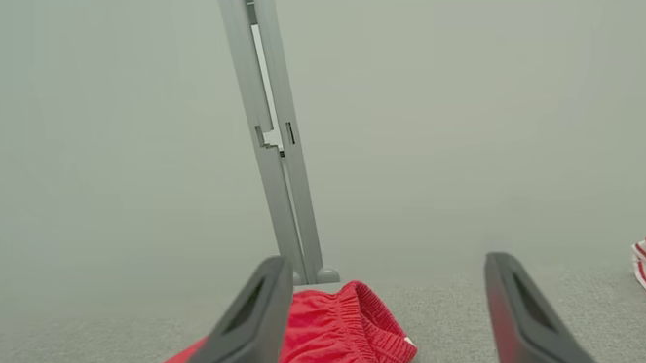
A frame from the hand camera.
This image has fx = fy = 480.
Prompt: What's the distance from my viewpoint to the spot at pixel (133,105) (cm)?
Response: 82.1

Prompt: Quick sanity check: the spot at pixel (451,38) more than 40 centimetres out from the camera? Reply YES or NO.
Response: YES

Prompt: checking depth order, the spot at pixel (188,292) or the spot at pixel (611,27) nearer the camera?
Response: spot at pixel (611,27)

